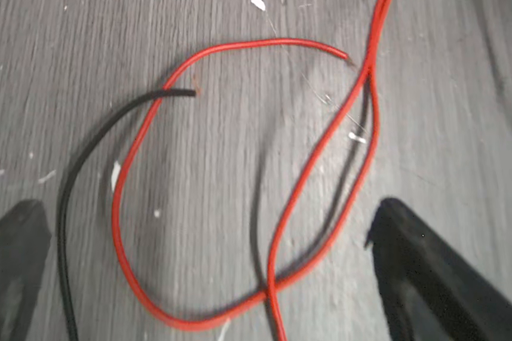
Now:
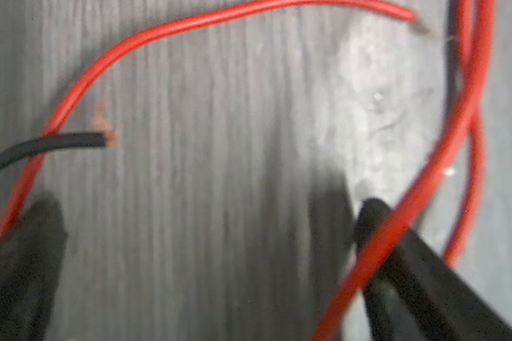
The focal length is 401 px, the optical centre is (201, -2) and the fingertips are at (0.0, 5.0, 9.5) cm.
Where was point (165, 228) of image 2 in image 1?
[213, 154]
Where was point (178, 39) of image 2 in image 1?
[226, 54]
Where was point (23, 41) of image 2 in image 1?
[145, 47]
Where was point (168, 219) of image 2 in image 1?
[214, 149]
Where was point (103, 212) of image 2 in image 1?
[180, 141]
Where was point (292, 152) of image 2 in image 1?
[281, 121]
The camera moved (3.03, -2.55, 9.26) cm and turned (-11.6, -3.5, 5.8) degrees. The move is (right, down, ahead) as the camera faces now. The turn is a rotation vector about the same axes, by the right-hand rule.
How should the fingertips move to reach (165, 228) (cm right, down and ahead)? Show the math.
Match in image 1: (213, 154)
Lens distortion: small
Without the rotation = (213, 154) rotated by (11.6, 3.5, -5.8) degrees = (247, 64)
Parallax in y = 64 - 228 = -164 px
Pixels from centre = 64 - (-2) = 66 px
Depth = (focal length * move down - pixels from centre * move ahead) / parallax = (401 * (-2.55) - 66 * 9.26) / (-164) = (-1022.55 - 611.16) / (-164) = -1633.71 / (-164) = 10.0 cm
Right of the camera: about -0.9 cm
Down from the camera: about 5.4 cm
From the fingertips = (right, down, depth) - fingertips = (-0.9, 5.4, 10.0) - (0.0, 5.0, 9.5) = (-0.9, 0.4, 0.5) cm
Is that point where the fingertips would close? yes
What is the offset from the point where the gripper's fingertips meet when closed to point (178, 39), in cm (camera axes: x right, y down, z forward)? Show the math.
Match in image 1: (226, 54)
Lens distortion: small
Without the rotation = (226, 54) rotated by (11.6, 3.5, -5.8) degrees = (252, -31)
Parallax in x = 252 - 178 = 74 px
Pixels from centre = 252 - 201 = 51 px
Depth = (focal length * move right - pixels from centre * move ahead) / parallax = (401 * 3.03 - 51 * 9.26) / 74 = (1215.03 - 472.26) / 74 = 742.77 / 74 = 10.0 cm
Right of the camera = (x - centre x) * depth / focal length = (178 - 201) * 10.0 / 401 = -0.6 cm
Down from the camera = (y - centre y) * depth / focal length = (39 - (-2)) * 10.0 / 401 = 1.0 cm
From the fingertips = (right, down, depth) - fingertips = (-0.6, 1.0, 10.0) - (0.0, 5.0, 9.5) = (-0.6, -4.0, 0.5) cm
Is that point where the fingertips would close? no
